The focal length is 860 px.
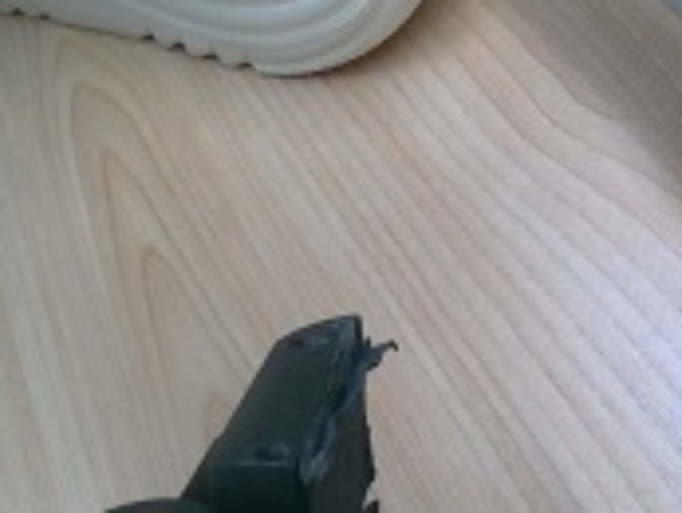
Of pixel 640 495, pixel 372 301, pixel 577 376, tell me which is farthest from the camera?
pixel 372 301

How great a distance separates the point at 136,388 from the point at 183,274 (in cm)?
3.6

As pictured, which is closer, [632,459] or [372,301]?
[632,459]

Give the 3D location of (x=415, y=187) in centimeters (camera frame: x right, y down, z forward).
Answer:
(2.2, -1.9, 24.1)

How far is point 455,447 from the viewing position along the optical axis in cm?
19.4

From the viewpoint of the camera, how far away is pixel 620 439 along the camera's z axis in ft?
0.59

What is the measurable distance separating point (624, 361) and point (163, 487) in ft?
0.39

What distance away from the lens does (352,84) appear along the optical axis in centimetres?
27.3

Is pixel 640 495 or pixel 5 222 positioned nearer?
pixel 640 495

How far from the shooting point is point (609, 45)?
244 mm

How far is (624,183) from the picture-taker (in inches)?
8.50

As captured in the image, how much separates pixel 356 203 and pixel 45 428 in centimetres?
10.5

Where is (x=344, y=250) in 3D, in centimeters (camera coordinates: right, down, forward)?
(0.2, -0.1, 23.8)

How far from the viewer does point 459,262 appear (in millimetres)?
222

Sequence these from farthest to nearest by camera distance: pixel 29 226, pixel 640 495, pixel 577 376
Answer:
pixel 29 226, pixel 577 376, pixel 640 495

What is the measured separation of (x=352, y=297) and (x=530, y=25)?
0.10 meters

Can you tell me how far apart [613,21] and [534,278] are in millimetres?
88

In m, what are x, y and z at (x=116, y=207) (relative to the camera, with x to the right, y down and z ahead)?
(-0.068, -0.014, 0.282)

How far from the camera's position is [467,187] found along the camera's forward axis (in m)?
0.23

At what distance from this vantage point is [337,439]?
0.08 meters

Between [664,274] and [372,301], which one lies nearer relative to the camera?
[664,274]

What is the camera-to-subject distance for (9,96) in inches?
13.21

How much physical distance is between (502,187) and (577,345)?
53 mm
